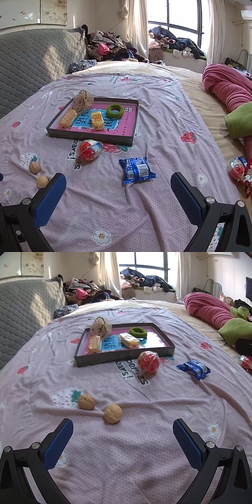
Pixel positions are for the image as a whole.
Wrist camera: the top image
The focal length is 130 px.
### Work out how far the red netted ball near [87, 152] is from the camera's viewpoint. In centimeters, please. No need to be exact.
28 cm.

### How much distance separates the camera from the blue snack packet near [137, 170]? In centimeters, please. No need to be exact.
26 cm.

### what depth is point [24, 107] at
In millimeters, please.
540 mm.

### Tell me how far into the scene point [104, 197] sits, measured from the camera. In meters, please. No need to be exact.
0.22 m.

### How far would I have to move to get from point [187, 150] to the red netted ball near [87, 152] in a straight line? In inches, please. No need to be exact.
11 in.

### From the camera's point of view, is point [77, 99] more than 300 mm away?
Yes.

